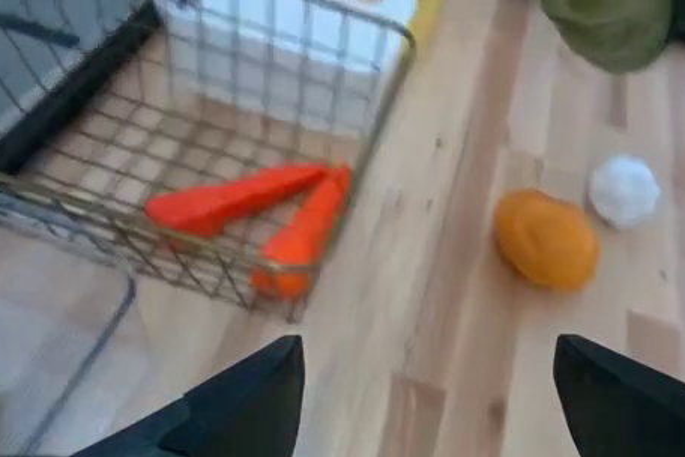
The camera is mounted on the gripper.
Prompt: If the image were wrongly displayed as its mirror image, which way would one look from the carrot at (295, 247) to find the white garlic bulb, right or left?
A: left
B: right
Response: A

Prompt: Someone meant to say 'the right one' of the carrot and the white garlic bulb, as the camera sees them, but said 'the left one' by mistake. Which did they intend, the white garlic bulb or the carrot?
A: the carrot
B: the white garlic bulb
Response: B

